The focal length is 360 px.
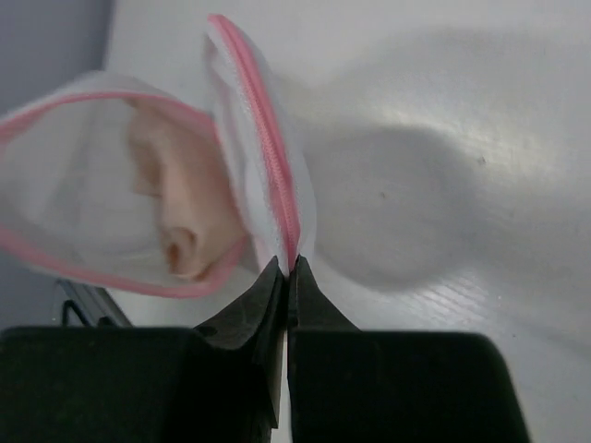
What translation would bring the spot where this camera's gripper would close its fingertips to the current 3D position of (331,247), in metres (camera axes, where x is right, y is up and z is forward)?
(0.028, -0.004, 0.141)

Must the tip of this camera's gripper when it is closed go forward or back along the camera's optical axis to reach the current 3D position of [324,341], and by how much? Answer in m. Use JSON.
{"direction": "back", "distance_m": 0.115}

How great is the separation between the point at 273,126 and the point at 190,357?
0.350 feet

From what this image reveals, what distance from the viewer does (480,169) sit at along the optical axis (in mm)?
222

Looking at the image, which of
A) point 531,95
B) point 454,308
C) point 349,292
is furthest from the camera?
point 349,292

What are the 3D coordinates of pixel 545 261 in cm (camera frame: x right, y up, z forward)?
(13.5, -2.3, 20.0)

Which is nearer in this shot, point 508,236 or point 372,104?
point 508,236

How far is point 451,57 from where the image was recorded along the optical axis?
23.6cm

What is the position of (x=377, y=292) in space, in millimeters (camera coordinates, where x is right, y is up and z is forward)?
(54, -53, 265)

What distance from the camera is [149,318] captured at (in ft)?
1.51

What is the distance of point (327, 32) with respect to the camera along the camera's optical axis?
0.987 feet

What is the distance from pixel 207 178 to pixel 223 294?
5.61 inches

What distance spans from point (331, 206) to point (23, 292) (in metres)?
0.62

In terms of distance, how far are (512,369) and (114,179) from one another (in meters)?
0.30

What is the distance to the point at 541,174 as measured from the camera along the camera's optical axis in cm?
20.2

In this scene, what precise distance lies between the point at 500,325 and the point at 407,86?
0.17 metres

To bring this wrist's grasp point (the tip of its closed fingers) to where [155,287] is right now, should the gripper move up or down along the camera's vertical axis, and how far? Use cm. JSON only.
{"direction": "down", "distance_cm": 3.7}

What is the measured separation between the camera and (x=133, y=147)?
270 mm

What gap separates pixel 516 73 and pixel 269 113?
0.17m

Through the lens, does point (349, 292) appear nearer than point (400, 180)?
No

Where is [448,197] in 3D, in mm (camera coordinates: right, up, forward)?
(94, 15, 234)

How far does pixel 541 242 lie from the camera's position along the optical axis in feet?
0.66

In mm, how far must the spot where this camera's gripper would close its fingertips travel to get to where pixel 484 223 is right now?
137

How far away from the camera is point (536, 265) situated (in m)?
0.20

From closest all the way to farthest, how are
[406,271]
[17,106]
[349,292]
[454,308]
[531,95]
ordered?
[531,95], [454,308], [406,271], [349,292], [17,106]

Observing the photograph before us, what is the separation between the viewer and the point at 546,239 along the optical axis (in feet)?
0.66

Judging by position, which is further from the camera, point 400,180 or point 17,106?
point 17,106
